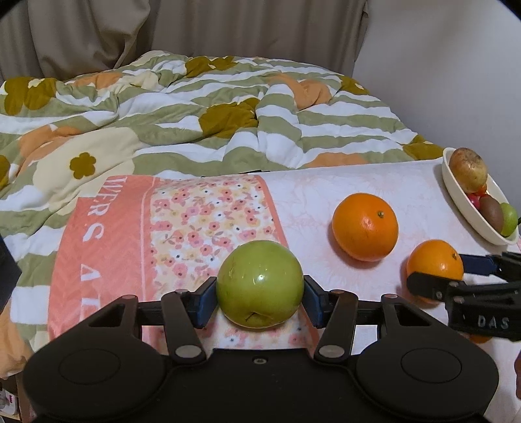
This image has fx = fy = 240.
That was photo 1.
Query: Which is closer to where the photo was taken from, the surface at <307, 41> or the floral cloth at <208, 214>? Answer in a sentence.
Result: Weighing the surface at <307, 41> against the floral cloth at <208, 214> for camera distance, the nearer is the floral cloth at <208, 214>.
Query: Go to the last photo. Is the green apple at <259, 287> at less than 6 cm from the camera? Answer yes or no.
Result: no
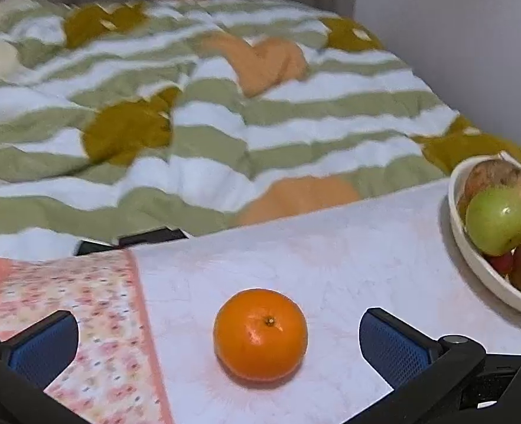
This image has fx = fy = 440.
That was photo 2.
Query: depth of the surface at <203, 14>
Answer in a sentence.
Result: In camera coordinates, the surface at <203, 14> has a depth of 106.5 cm.
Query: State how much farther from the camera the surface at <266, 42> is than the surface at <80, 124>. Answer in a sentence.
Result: The distance from the camera to the surface at <266, 42> exceeds that to the surface at <80, 124> by 25.7 cm.
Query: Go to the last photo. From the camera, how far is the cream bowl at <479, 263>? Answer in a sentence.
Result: From the lens, the cream bowl at <479, 263> is about 32.6 cm away.
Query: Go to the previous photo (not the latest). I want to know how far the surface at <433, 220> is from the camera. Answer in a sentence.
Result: The depth of the surface at <433, 220> is 24.4 cm.
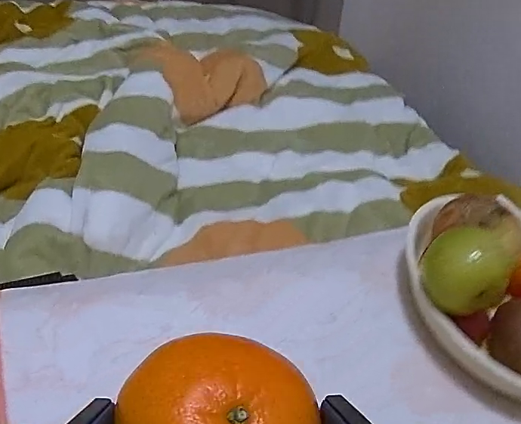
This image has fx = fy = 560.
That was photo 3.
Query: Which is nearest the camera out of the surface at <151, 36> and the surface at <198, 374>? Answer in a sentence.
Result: From the camera's viewpoint, the closer of the surface at <151, 36> and the surface at <198, 374> is the surface at <198, 374>.
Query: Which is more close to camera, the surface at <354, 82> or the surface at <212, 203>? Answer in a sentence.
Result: From the camera's viewpoint, the closer of the surface at <354, 82> and the surface at <212, 203> is the surface at <212, 203>.
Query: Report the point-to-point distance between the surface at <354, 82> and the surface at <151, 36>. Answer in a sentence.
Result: The straight-line distance between the surface at <354, 82> and the surface at <151, 36> is 38.8 cm.
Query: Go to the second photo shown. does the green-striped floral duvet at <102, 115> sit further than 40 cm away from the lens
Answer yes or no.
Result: yes
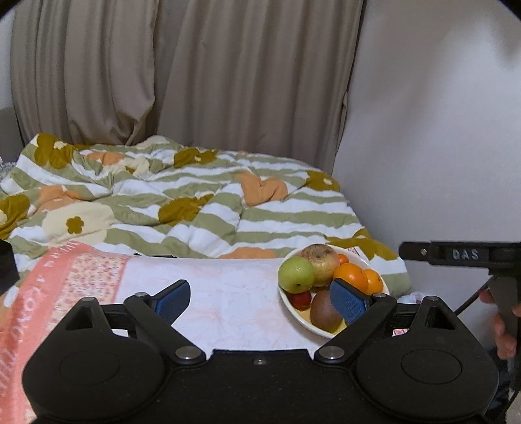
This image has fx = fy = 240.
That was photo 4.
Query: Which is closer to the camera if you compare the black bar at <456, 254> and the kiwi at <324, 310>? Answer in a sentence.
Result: Comparing the black bar at <456, 254> and the kiwi at <324, 310>, the smaller distance from the camera belongs to the black bar.
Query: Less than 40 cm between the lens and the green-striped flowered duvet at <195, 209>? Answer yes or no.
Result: no
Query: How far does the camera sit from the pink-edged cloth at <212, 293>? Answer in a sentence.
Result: From the viewpoint of this photo, the pink-edged cloth at <212, 293> is 36.2 cm away.
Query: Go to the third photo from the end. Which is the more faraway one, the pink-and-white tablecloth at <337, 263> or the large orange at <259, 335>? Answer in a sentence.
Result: Of the pink-and-white tablecloth at <337, 263> and the large orange at <259, 335>, the one with the larger depth is the pink-and-white tablecloth.
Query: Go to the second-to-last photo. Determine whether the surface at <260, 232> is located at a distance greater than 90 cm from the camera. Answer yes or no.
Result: no
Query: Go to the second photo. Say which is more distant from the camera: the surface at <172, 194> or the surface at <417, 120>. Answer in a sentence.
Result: Seen from the camera, of the surface at <172, 194> and the surface at <417, 120> the further one is the surface at <417, 120>.
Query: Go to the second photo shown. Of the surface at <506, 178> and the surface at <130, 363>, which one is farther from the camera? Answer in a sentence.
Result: Checking the surface at <130, 363> against the surface at <506, 178>, the farther from the camera turns out to be the surface at <506, 178>.
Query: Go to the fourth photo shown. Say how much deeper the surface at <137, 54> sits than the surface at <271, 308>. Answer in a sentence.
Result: The distance from the camera to the surface at <137, 54> exceeds that to the surface at <271, 308> by 51.6 cm.
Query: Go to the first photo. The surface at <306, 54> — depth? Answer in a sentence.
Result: The surface at <306, 54> has a depth from the camera of 113.6 cm.
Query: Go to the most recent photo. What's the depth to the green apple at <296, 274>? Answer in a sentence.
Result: The z-distance from the camera to the green apple at <296, 274> is 33.1 cm.
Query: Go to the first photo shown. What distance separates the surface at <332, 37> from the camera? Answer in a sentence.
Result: Relative to the camera, the surface at <332, 37> sits at a depth of 102.3 cm.
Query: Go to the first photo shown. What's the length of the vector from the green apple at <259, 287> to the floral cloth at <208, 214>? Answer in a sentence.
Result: The Euclidean distance from the green apple at <259, 287> to the floral cloth at <208, 214> measures 9.9 cm.
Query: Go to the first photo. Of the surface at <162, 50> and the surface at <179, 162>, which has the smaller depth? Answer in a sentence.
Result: The surface at <162, 50> and the surface at <179, 162> differ in depth, and the closer of them is the surface at <179, 162>.
